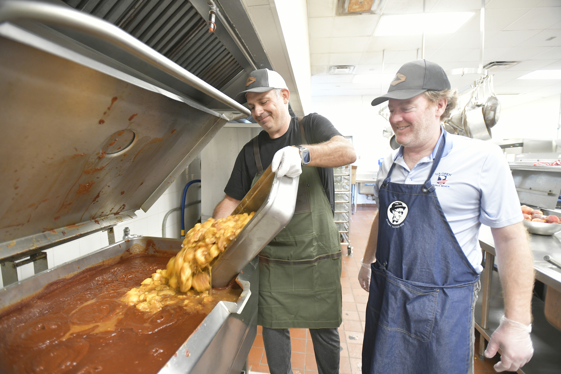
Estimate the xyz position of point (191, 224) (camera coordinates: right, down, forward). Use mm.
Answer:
(-1152, 493, 3279)

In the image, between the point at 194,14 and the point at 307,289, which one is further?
the point at 307,289

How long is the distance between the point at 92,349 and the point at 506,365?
1.74m

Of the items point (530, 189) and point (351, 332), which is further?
point (530, 189)

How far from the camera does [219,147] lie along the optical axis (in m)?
3.01

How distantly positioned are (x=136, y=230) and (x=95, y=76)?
1.89 m

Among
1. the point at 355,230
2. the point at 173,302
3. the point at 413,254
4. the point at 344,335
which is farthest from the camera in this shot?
the point at 355,230

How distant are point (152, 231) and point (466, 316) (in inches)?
102

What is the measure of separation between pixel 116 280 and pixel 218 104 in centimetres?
112

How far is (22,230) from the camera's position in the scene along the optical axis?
1.01m

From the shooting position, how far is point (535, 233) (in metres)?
2.23

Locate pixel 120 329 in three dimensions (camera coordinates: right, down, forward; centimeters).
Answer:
(-58, 51, 91)

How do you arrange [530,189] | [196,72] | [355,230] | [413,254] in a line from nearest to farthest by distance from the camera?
[413,254] < [196,72] < [530,189] < [355,230]

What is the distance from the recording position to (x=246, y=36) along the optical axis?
1390mm

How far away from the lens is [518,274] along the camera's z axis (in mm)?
1146

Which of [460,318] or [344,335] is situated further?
[344,335]

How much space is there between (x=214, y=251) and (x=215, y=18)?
1071 millimetres

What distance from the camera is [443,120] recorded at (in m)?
1.50

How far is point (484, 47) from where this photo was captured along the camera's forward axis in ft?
17.1

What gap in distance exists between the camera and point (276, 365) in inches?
67.0

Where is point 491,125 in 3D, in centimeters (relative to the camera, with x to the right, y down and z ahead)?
(253, -74, 303)

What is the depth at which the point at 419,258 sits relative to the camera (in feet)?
4.15

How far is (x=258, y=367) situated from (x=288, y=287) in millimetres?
1071
